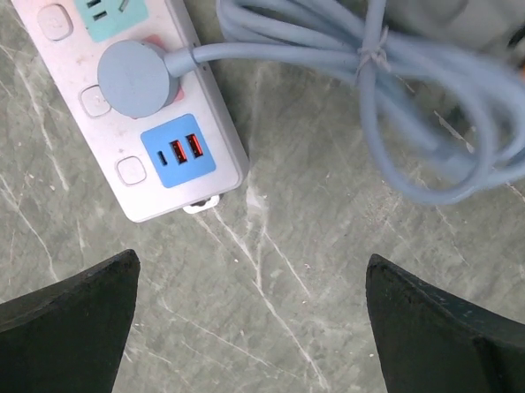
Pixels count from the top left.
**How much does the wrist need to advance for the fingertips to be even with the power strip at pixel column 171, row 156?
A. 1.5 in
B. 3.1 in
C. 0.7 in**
B. 3.1 in

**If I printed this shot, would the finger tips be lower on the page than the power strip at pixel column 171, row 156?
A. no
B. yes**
B. yes

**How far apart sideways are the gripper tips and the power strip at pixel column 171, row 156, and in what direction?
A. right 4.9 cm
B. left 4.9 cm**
B. left 4.9 cm

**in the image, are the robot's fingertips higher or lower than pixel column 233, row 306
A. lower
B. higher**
B. higher

